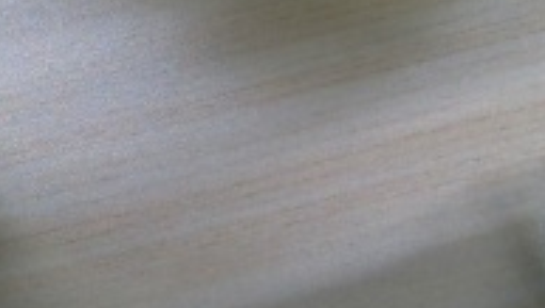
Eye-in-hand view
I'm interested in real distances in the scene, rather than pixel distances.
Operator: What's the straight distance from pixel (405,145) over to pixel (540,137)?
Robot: Around 0.023 m.
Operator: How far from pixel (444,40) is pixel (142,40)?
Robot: Around 0.052 m.
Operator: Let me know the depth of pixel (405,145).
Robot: Around 0.107 m.
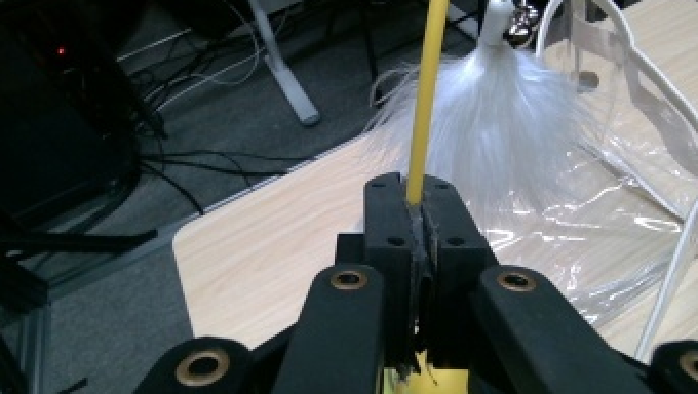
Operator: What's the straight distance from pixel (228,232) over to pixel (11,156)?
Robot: Around 1.207 m.
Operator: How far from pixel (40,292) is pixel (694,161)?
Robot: Around 1.635 m.
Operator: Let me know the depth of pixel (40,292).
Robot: Around 1.387 m.
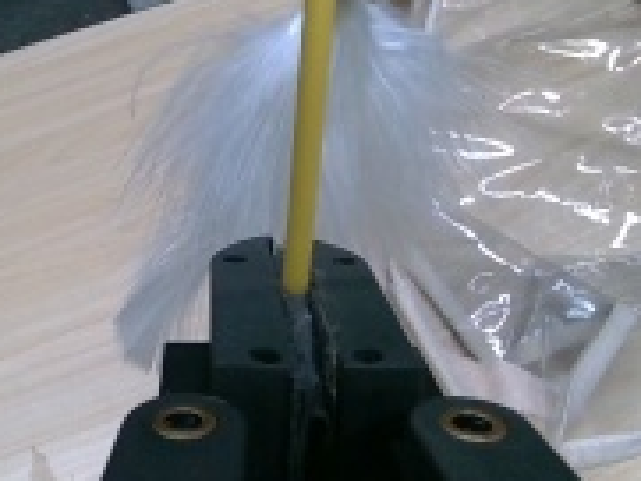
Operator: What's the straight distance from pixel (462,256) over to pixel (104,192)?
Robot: Around 0.197 m.
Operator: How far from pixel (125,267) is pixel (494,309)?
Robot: Around 0.185 m.
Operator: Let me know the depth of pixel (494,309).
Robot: Around 0.377 m.
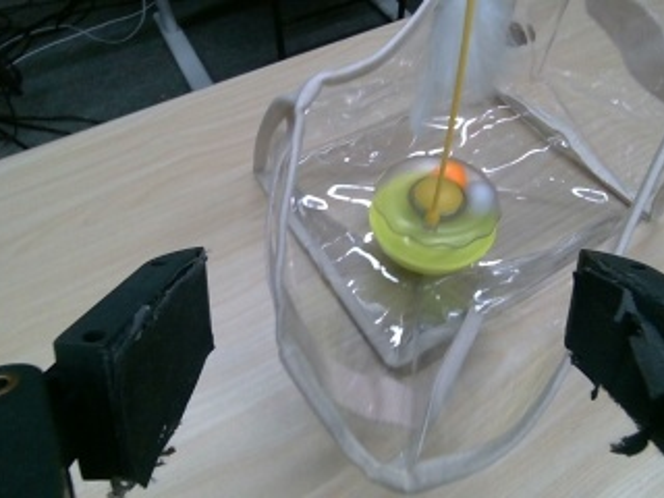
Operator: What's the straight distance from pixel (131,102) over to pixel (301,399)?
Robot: Around 1.461 m.
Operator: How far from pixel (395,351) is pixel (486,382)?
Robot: Around 0.061 m.
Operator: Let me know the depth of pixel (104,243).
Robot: Around 0.359 m.
